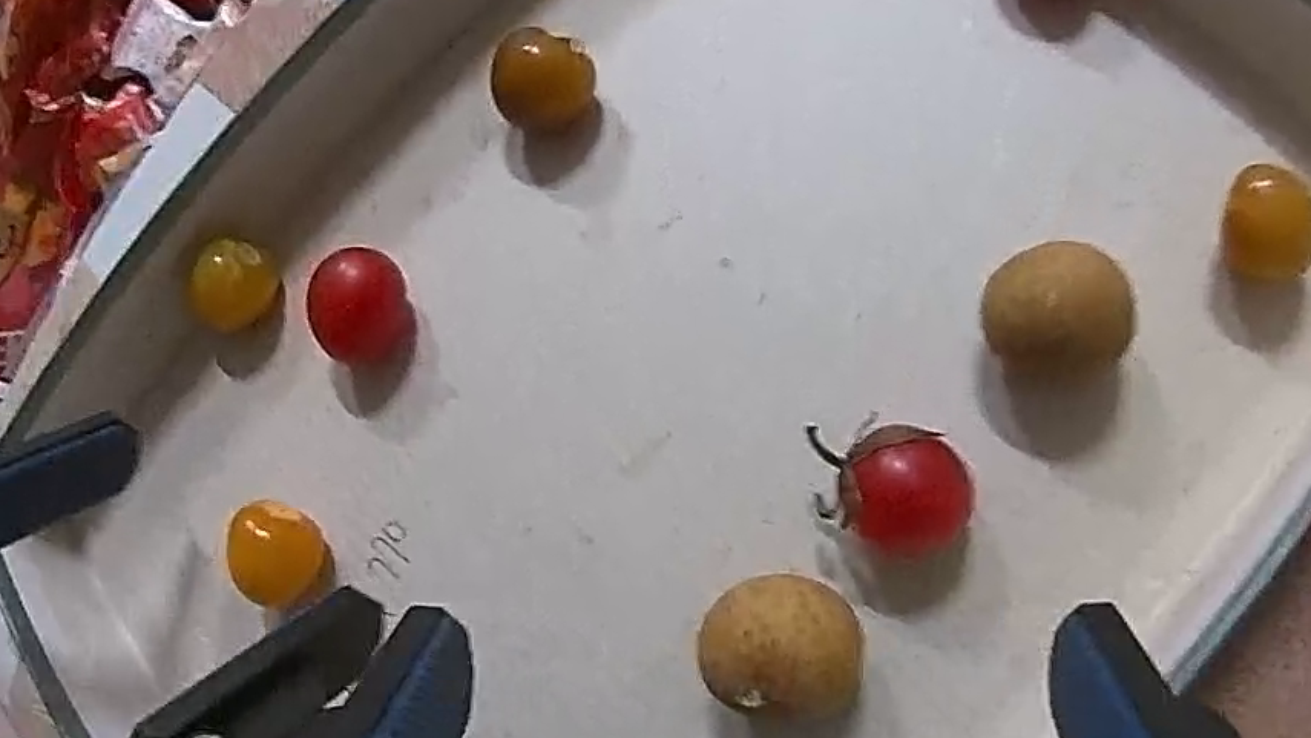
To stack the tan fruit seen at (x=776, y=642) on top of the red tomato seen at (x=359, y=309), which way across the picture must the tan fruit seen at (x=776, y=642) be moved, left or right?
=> left
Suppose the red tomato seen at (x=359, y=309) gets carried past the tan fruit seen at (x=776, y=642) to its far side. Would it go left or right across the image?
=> right
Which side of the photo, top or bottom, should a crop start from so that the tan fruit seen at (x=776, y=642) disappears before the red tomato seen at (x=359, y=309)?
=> bottom
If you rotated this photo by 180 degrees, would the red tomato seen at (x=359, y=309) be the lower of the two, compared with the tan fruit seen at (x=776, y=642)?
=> yes
